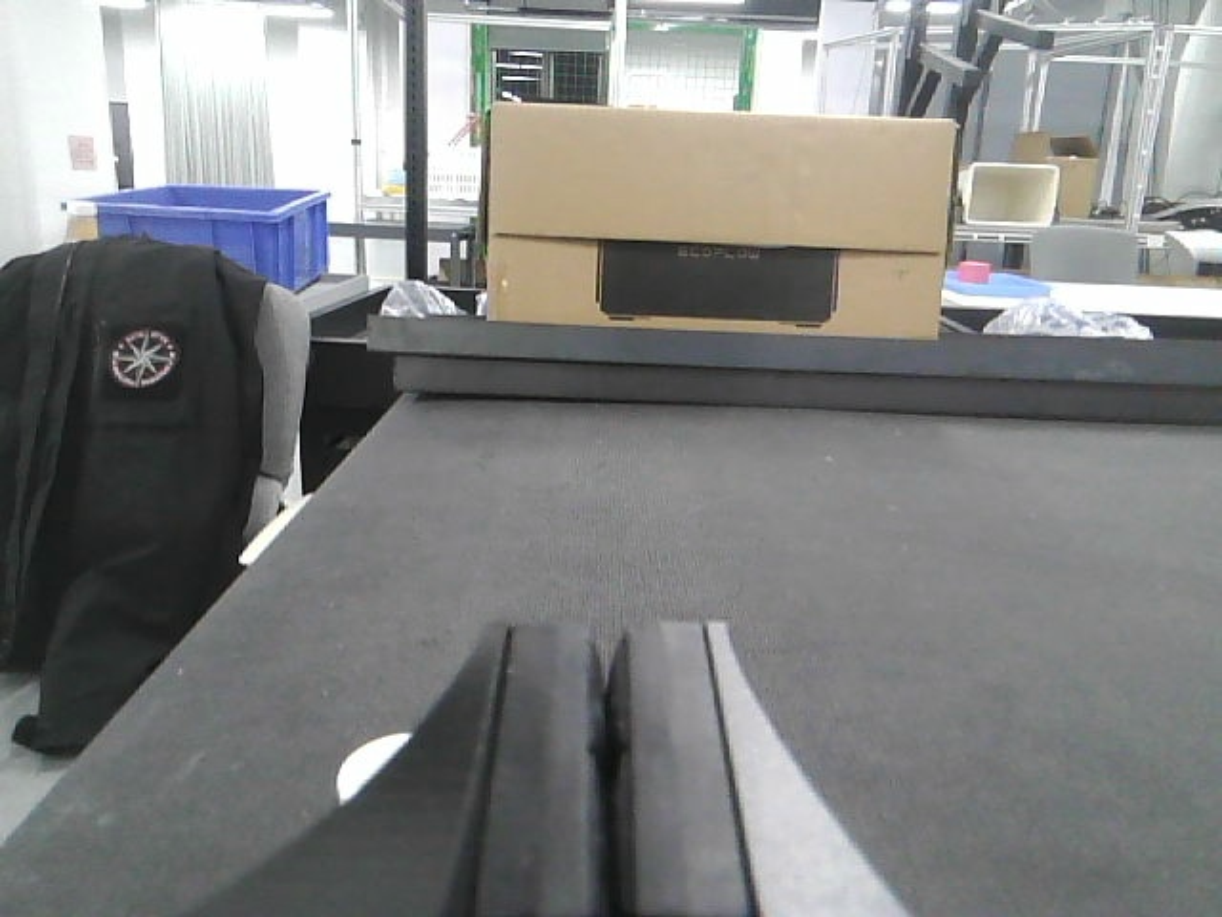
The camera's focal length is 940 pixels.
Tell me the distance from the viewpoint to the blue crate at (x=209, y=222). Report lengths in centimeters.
150.4 centimeters, roughly.

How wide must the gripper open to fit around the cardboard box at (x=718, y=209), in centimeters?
Close to 21.7 centimeters.

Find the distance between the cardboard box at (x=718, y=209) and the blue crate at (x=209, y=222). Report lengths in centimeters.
92.3 centimeters or so.

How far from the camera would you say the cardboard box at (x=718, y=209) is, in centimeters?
95.0 centimeters.

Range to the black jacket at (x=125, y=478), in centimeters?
About 104.5 centimeters.

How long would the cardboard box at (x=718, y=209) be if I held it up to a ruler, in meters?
Looks like 0.470 meters.

